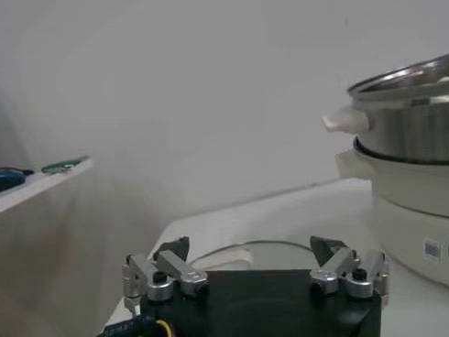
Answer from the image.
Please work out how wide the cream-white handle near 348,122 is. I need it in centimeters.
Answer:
It measures about 5.6 cm.
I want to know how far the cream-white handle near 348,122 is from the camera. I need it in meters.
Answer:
Roughly 0.348 m.
